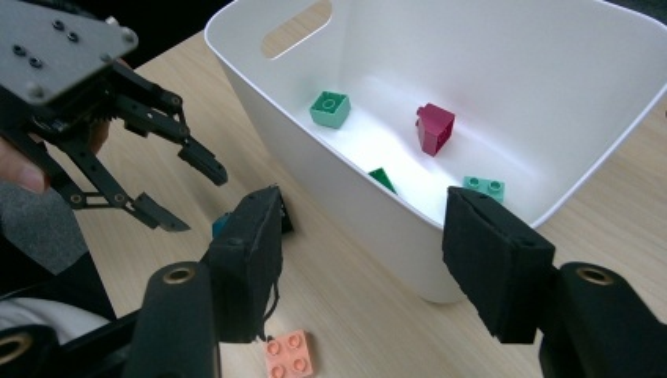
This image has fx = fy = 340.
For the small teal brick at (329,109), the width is 3.7 cm.
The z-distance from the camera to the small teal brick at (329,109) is 36.0 cm.
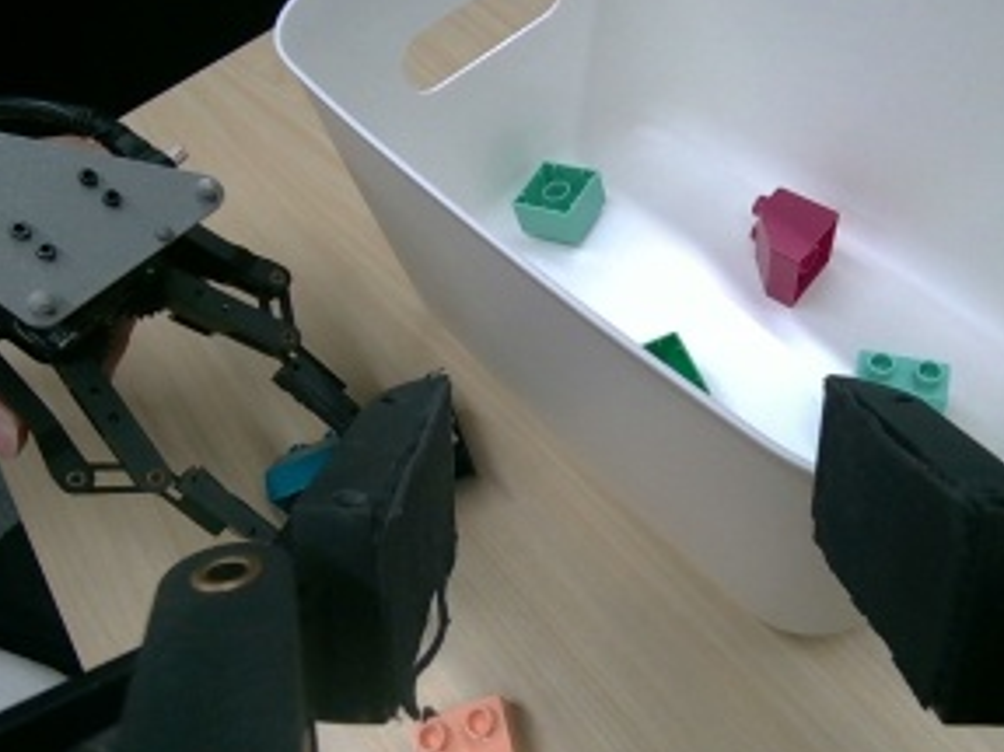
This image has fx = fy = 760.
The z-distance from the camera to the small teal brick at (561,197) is 35.7 cm.
